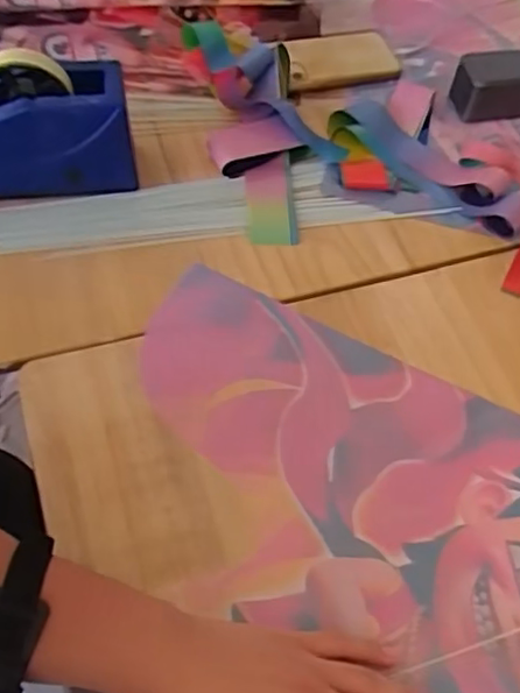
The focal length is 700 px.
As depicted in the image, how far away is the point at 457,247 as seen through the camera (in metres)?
0.665

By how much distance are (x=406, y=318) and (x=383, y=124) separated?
0.223 metres

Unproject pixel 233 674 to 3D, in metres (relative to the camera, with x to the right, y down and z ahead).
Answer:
(-0.015, 0.193, 0.402)

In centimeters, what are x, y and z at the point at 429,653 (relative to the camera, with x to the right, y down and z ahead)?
(11.5, 20.9, 46.2)

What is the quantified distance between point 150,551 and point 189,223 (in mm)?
308

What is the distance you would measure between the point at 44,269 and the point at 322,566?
0.354m

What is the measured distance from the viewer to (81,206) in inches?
25.97

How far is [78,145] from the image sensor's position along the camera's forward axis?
0.613 m

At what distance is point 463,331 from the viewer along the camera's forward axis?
617 mm

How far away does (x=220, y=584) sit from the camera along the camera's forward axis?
1.595 ft

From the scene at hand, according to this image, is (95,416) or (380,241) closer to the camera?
(95,416)

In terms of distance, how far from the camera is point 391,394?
575 mm

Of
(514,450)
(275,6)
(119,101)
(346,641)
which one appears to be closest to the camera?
(346,641)

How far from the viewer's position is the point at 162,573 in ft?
1.603

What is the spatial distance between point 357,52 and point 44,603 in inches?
26.41

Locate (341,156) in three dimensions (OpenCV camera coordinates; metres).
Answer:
(0.081, -0.188, 0.712)

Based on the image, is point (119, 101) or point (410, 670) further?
point (119, 101)

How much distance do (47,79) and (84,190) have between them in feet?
0.324

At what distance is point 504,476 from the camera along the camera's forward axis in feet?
1.766

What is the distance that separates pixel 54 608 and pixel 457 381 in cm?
36.4

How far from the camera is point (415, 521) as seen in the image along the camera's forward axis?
20.31 inches

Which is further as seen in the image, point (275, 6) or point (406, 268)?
point (275, 6)

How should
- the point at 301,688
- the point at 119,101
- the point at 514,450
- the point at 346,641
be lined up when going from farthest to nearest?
the point at 119,101, the point at 514,450, the point at 346,641, the point at 301,688
